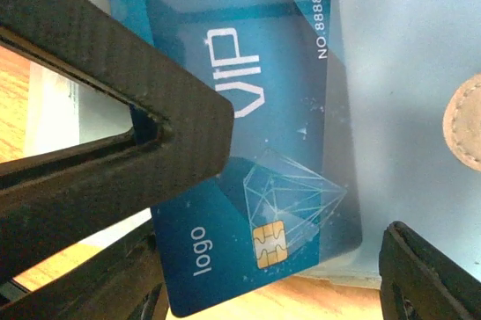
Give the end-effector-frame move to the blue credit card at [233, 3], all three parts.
1.1cm left / 6.0cm up / 1.1cm forward
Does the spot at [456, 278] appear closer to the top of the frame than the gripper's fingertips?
no
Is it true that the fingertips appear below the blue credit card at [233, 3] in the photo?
yes
